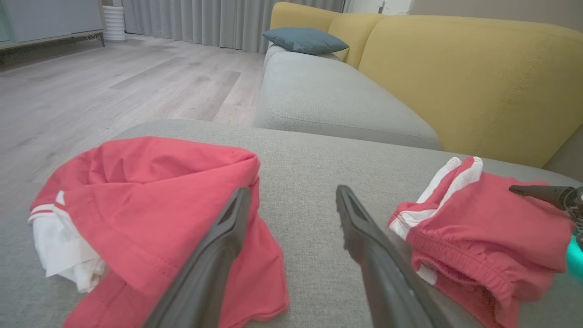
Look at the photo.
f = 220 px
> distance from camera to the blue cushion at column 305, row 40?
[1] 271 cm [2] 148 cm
2
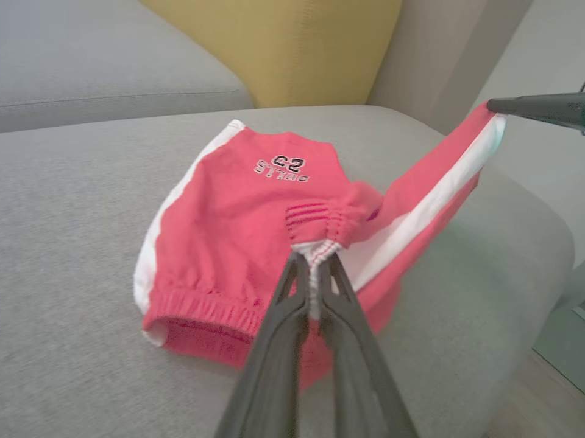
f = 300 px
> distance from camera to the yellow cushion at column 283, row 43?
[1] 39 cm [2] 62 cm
2
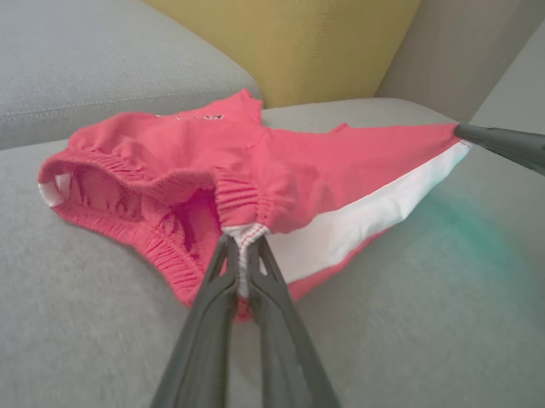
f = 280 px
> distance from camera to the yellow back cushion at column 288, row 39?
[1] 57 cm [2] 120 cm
1
